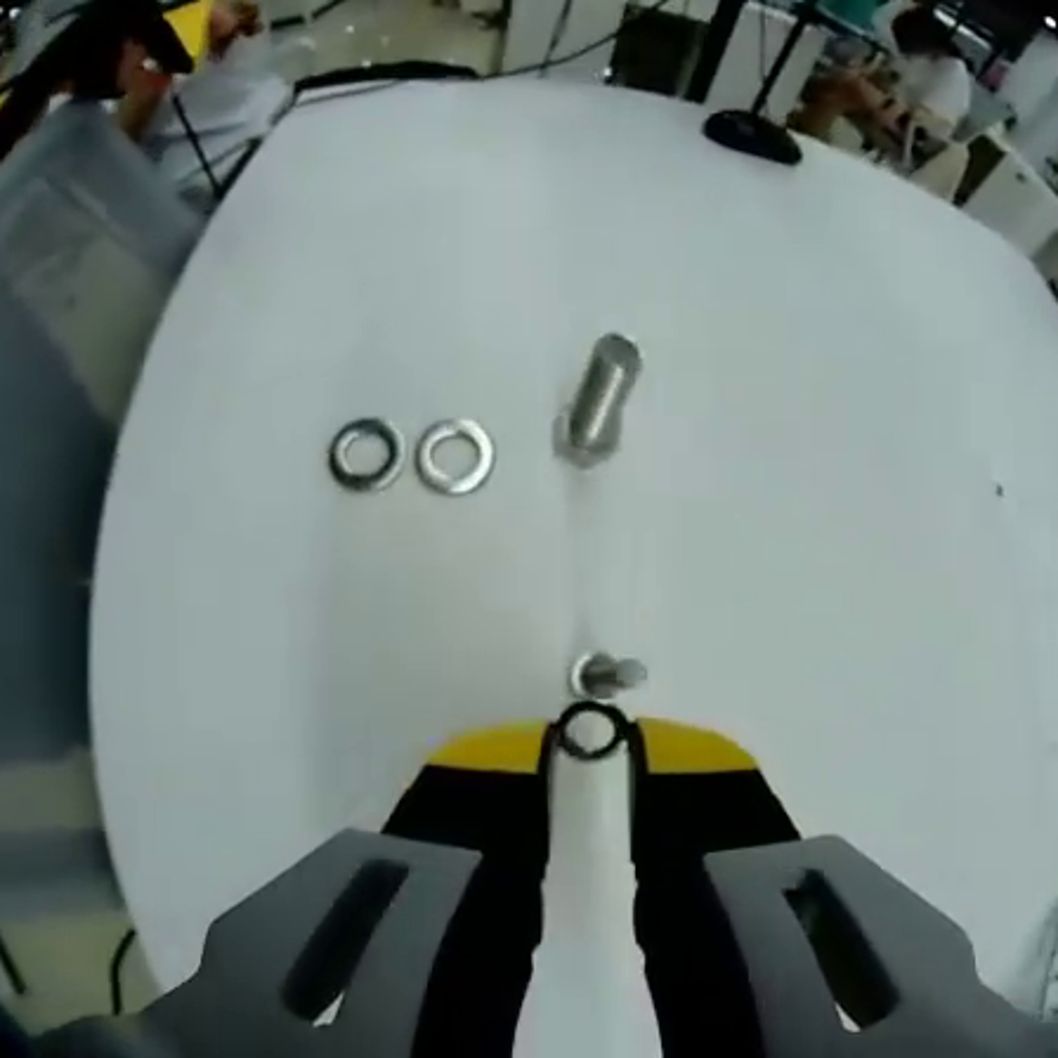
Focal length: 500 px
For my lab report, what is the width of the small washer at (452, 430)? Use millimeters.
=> 34mm
